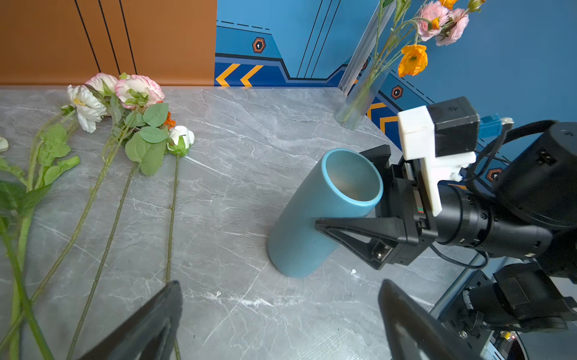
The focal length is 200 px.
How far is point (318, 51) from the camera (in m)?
0.751
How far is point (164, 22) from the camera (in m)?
0.481
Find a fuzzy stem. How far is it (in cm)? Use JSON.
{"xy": [83, 316], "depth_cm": 24.5}
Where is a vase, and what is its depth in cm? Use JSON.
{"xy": [349, 116], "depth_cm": 68.0}
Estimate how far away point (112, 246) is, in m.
0.297
